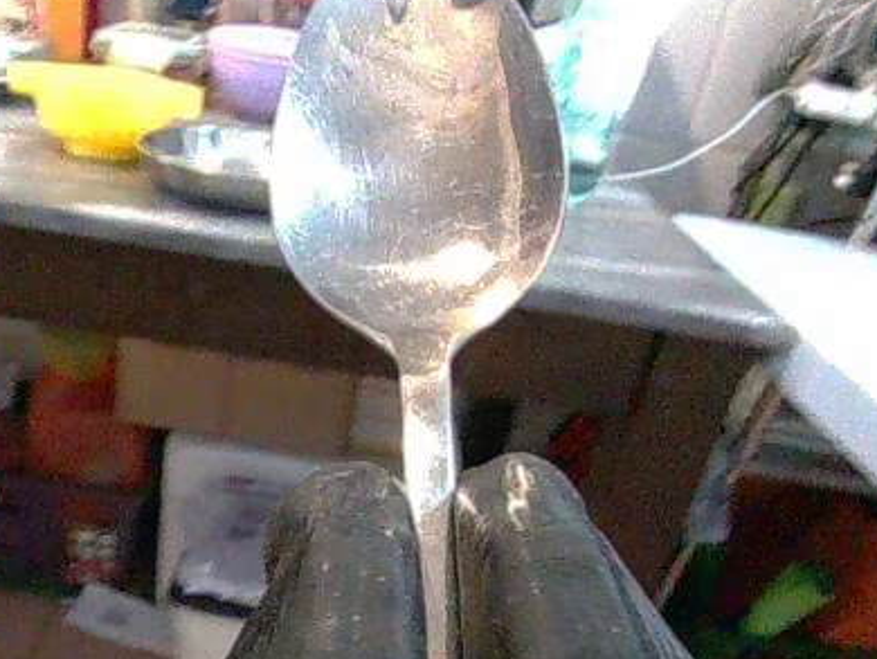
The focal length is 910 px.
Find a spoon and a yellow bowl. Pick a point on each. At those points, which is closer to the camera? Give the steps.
Spoon: pixel (417, 169), depth ≈ 12.4 cm
Yellow bowl: pixel (97, 109), depth ≈ 67.6 cm
Comparison: 12.4 < 67.6
Closer: spoon
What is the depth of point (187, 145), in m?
0.709
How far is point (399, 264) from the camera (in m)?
0.122
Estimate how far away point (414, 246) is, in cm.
12.2
